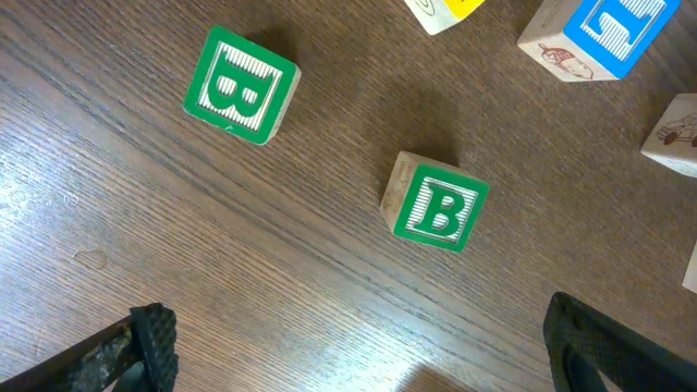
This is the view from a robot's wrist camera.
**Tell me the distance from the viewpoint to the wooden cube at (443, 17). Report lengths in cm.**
roughly 12.4cm

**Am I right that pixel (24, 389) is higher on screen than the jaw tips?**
no

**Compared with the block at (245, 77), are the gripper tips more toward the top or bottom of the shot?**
bottom

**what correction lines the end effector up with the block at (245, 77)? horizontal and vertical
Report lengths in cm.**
3.4cm left / 5.6cm up

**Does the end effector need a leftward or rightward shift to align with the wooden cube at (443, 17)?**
right

